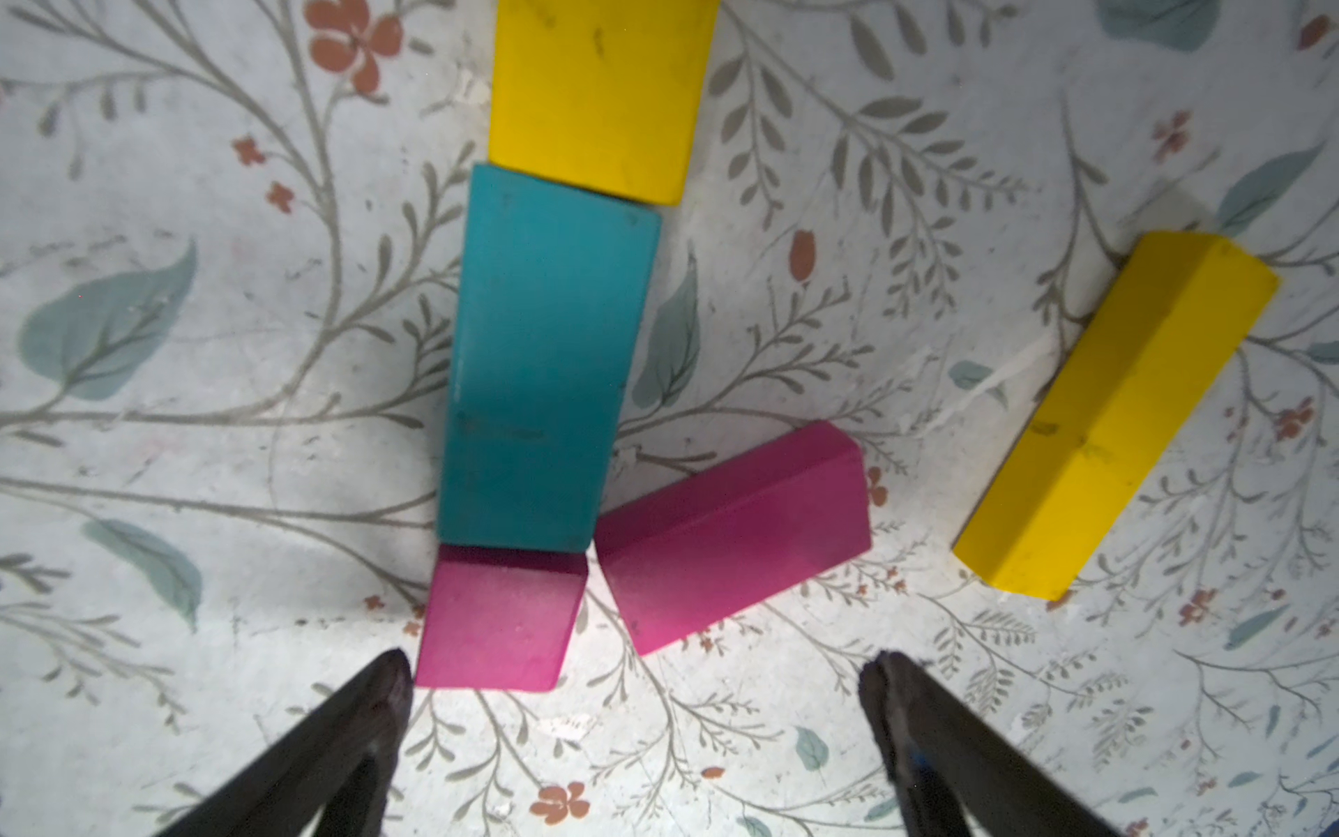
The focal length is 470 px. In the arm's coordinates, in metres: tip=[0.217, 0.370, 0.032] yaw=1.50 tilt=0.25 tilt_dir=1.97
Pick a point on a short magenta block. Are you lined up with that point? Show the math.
Short magenta block: at (704, 547)
Spot straight below the gripper: (644, 643)
Error right in the picture ≈ 0.013 m
Error up in the picture ≈ 0.021 m
Picture right, in the arm's axes = (cos(yaw), sin(yaw)) = (cos(1.50), sin(1.50)) = (0.071, 0.997)
Picture up, in the arm's axes = (-sin(yaw), cos(yaw)) = (-0.997, 0.071)
Move = error right * picture right + error up * picture up = 0.013 * (0.071, 0.997) + 0.021 * (-0.997, 0.071) = (-0.020, 0.014) m
Target = tip + move = (0.217, 0.370) + (-0.020, 0.014) = (0.197, 0.384) m
Length of the move = sqrt((-0.020)^2 + 0.014^2) = 0.024 m
Lined up (within 0.02 m)? 0.024 >= 0.02, so no
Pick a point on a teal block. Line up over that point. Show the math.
Teal block: at (560, 245)
Spot straight below the gripper: (644, 643)
Error right in the picture ≈ -0.013 m
Error up in the picture ≈ 0.077 m
Picture right, in the arm's axes = (cos(yaw), sin(yaw)) = (cos(1.50), sin(1.50)) = (0.071, 0.997)
Picture up, in the arm's axes = (-sin(yaw), cos(yaw)) = (-0.997, 0.071)
Move = error right * picture right + error up * picture up = -0.013 * (0.071, 0.997) + 0.077 * (-0.997, 0.071) = (-0.078, -0.007) m
Target = tip + move = (0.217, 0.370) + (-0.078, -0.007) = (0.139, 0.363) m
Length of the move = sqrt((-0.078)^2 + (-0.007)^2) = 0.078 m
Lined up already (within 0.02 m)? 0.078 >= 0.02, so no
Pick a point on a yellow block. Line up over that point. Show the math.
Yellow block: at (1192, 291)
Spot straight below the gripper: (644, 643)
Error right in the picture ≈ 0.127 m
Error up in the picture ≈ 0.067 m
Picture right, in the arm's axes = (cos(yaw), sin(yaw)) = (cos(1.50), sin(1.50)) = (0.071, 0.997)
Picture up, in the arm's axes = (-sin(yaw), cos(yaw)) = (-0.997, 0.071)
Move = error right * picture right + error up * picture up = 0.127 * (0.071, 0.997) + 0.067 * (-0.997, 0.071) = (-0.058, 0.131) m
Target = tip + move = (0.217, 0.370) + (-0.058, 0.131) = (0.159, 0.501) m
Length of the move = sqrt((-0.058)^2 + 0.131^2) = 0.143 m
Lined up already (within 0.02 m)? 0.143 >= 0.02, so no
